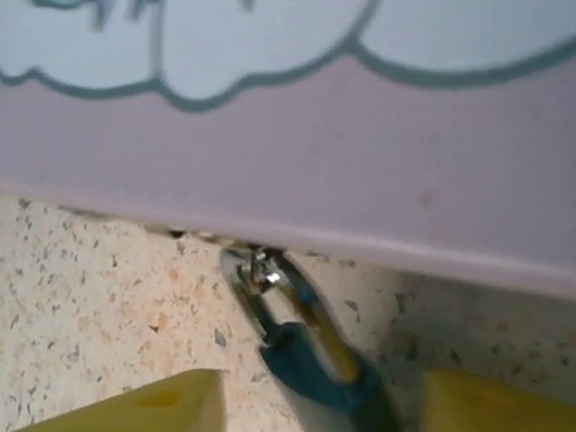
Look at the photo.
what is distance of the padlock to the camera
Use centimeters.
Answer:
~8 centimetres
